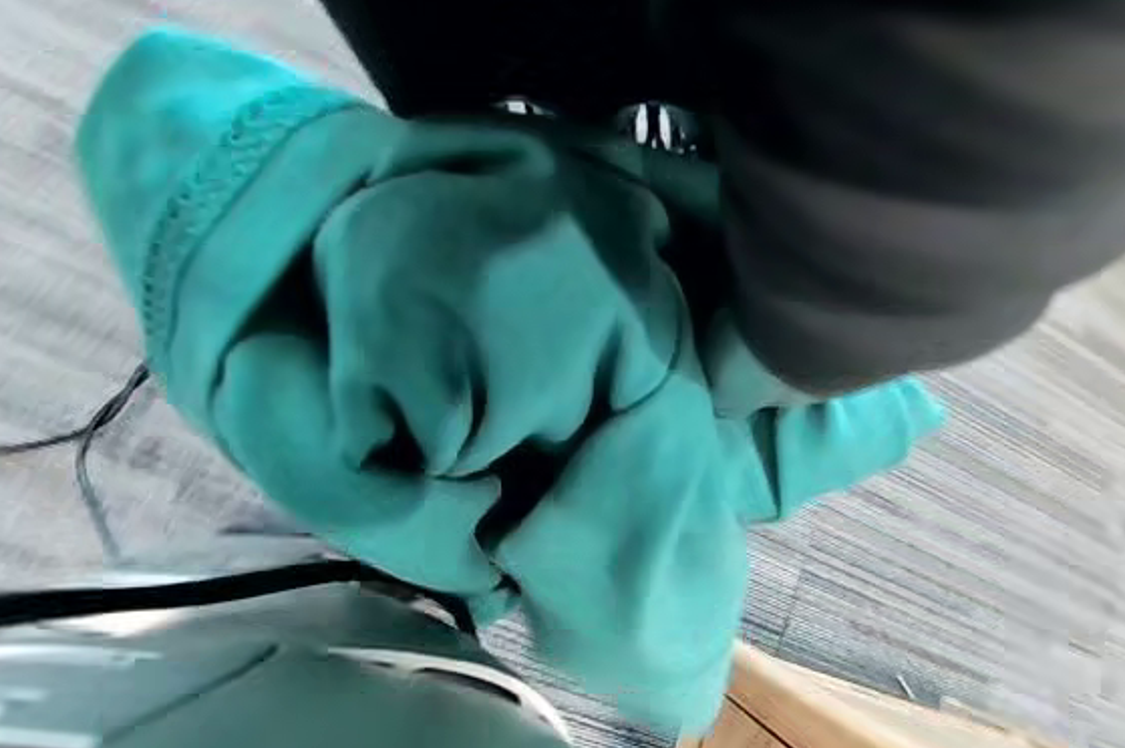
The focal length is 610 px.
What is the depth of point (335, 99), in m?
0.08
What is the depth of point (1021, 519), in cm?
86.2
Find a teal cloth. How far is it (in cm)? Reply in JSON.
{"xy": [427, 324], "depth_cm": 7.3}
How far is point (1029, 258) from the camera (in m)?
0.07
